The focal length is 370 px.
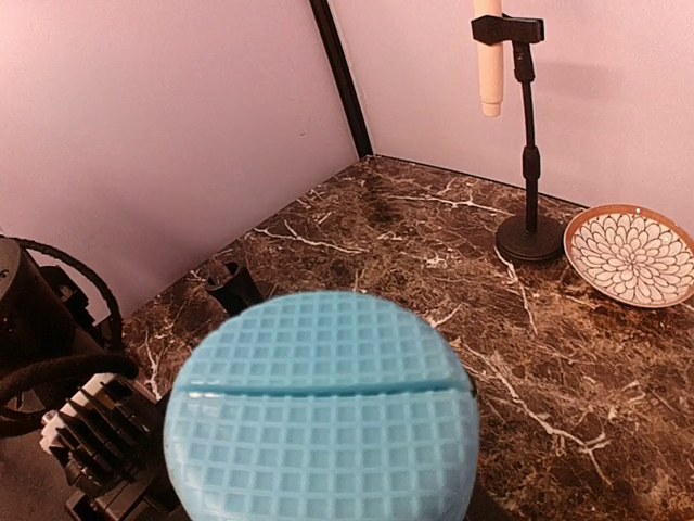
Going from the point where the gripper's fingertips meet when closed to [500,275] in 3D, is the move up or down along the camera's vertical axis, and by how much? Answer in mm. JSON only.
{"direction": "up", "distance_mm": 33}

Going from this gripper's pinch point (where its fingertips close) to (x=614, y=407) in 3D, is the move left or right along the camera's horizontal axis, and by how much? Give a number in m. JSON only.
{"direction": "right", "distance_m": 0.278}

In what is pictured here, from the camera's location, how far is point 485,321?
42.2 centimetres

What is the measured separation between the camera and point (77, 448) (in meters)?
0.072

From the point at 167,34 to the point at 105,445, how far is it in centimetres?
73.3

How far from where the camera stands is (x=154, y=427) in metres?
0.085

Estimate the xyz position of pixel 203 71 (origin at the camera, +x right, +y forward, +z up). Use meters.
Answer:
(-0.265, 0.639, 0.376)

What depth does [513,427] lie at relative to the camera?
31.1 centimetres

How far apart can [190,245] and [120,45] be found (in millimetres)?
436

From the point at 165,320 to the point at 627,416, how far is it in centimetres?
68.9

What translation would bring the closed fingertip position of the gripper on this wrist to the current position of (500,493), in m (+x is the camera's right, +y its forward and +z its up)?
(0.145, 0.170, -0.154)

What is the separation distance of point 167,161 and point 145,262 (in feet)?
0.689

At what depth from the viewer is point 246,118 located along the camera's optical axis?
28.96 inches

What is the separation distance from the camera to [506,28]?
321 mm

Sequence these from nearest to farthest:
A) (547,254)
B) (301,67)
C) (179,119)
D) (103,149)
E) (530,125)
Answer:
(530,125), (547,254), (103,149), (179,119), (301,67)

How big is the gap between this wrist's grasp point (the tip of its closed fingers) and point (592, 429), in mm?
325

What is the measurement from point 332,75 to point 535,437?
841 millimetres

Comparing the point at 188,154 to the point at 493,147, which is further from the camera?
the point at 188,154

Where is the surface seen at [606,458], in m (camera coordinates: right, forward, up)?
(0.250, 0.247, -0.182)

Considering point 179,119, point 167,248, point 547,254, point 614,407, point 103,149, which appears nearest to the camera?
point 614,407

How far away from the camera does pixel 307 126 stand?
0.836 m

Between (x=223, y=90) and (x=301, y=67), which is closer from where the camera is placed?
(x=223, y=90)

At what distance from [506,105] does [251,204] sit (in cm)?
56.8

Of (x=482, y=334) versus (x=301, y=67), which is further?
(x=301, y=67)

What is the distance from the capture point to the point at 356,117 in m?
0.886

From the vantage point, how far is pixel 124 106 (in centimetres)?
56.8

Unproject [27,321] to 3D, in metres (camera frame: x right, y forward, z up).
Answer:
(-0.140, 0.126, -0.027)
